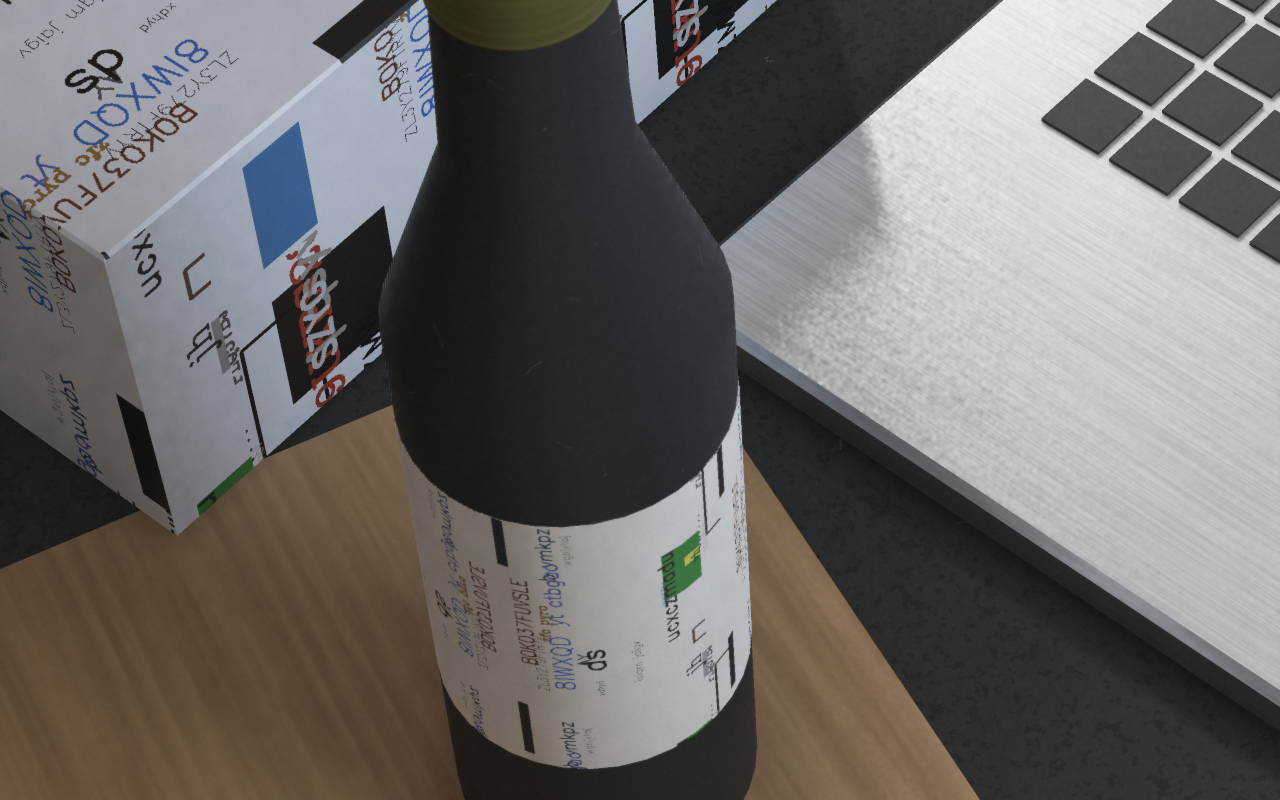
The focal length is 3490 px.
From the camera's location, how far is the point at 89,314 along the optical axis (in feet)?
2.253

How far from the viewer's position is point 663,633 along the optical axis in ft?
2.028

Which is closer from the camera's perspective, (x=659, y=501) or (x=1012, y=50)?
(x=659, y=501)

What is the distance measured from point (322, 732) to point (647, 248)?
0.595 ft

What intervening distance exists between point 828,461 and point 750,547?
28 mm

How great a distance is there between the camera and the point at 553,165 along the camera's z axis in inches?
21.21

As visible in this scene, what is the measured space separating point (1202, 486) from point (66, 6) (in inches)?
9.88

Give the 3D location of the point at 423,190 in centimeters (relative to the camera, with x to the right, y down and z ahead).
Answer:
(-3.5, -3.4, 56.5)

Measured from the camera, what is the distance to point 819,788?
2.254ft

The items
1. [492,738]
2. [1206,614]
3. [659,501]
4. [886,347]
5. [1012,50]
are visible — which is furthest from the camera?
[1012,50]

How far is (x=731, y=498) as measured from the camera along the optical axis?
612 mm

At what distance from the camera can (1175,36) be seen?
791mm

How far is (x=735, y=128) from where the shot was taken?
2.621ft

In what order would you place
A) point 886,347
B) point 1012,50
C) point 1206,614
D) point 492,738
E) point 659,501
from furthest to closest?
point 1012,50
point 886,347
point 1206,614
point 492,738
point 659,501

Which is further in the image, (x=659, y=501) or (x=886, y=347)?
(x=886, y=347)

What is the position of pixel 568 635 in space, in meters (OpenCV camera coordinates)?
(-0.013, 0.041, 0.612)

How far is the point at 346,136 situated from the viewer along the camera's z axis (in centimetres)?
70.8

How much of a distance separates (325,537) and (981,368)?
142 mm

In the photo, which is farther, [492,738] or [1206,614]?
[1206,614]

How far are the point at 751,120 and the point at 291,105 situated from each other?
5.78 inches

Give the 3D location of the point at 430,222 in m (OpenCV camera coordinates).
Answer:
(-0.034, -0.029, 0.561)

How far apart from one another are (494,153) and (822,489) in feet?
0.697

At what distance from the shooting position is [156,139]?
26.88 inches
